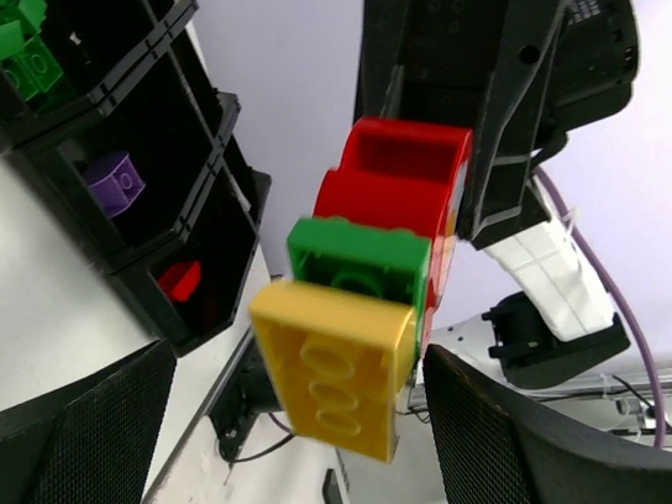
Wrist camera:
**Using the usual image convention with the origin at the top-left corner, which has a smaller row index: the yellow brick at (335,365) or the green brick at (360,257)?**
the green brick

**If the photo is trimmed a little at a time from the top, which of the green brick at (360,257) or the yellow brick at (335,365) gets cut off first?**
the green brick

